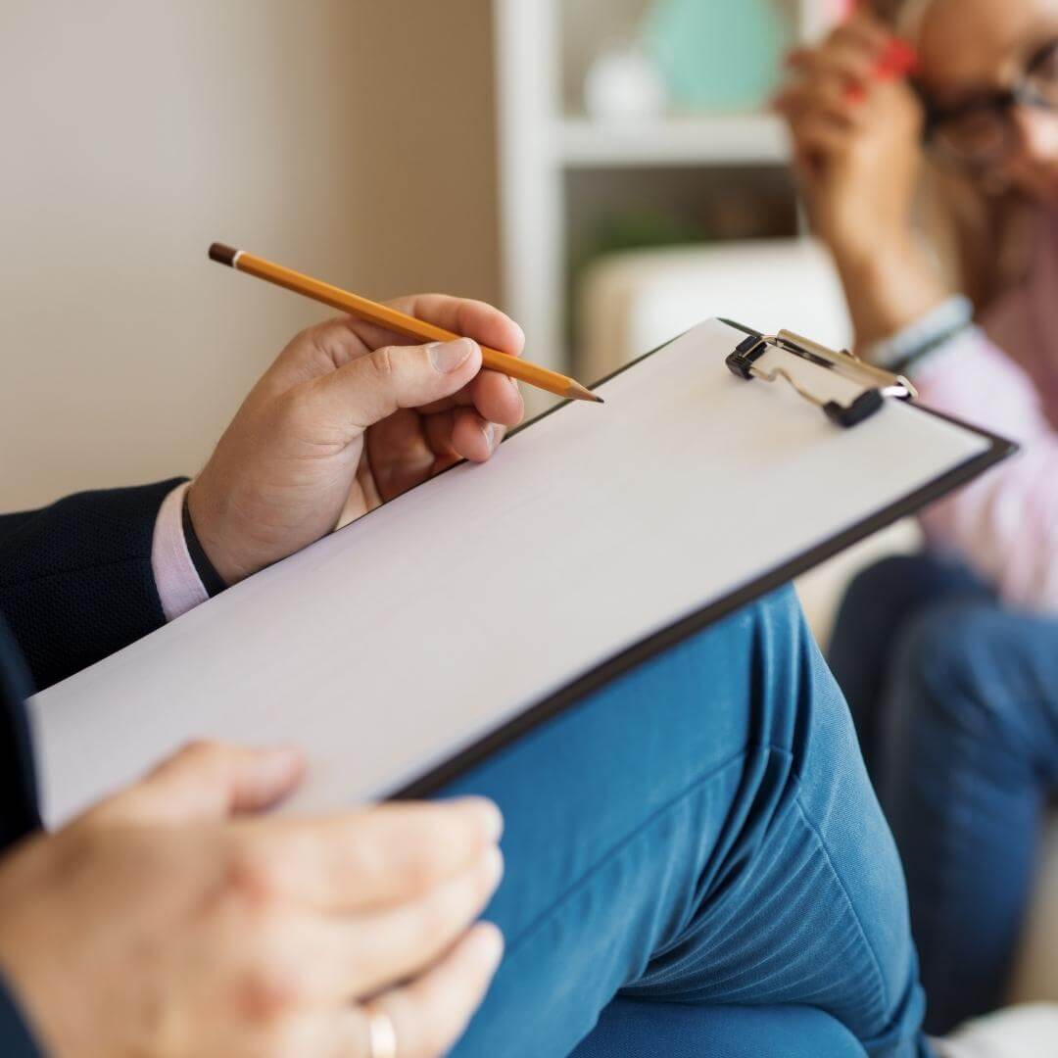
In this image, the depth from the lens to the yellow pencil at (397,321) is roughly 73.9 centimeters.
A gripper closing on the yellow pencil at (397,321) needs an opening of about 0.8 centimeters.
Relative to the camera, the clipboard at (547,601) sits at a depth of 57.6 centimeters.
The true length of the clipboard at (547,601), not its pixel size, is 33.7 centimeters.
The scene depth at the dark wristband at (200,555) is 72.8 centimeters.
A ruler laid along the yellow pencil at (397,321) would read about 17.5 centimeters.
